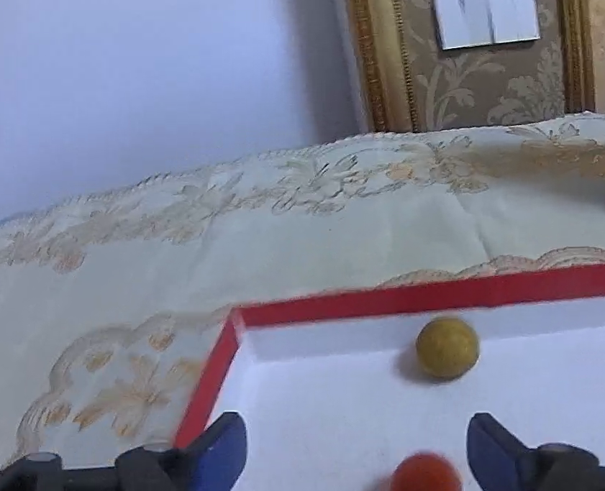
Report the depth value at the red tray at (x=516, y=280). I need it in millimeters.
Roughly 242 mm from the viewpoint.
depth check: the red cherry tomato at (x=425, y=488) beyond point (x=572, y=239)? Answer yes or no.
no
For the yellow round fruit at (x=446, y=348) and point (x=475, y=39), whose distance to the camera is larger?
Point (x=475, y=39) lies farther out.
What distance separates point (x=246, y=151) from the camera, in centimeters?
Its depth is about 90.7 cm.
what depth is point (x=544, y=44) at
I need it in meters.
Its depth is about 0.782 m.
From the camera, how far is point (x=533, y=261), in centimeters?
Maybe 31.1 cm.
